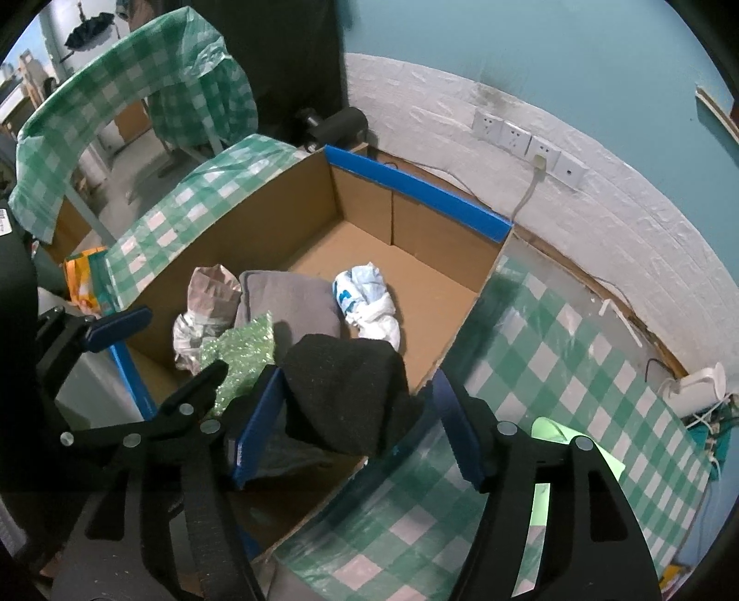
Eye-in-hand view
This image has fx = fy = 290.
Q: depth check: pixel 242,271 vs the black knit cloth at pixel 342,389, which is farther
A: Pixel 242,271 is farther.
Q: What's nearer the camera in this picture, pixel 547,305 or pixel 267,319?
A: Pixel 267,319, I think.
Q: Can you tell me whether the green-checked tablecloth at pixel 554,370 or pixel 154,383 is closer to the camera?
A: Pretty sure it's pixel 154,383.
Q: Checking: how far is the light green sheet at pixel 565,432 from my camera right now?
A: Maybe 22.0 centimeters.
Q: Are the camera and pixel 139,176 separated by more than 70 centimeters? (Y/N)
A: Y.
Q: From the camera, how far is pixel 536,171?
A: Around 61.7 centimeters.
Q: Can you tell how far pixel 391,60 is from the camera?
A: The depth is 64.2 centimeters.
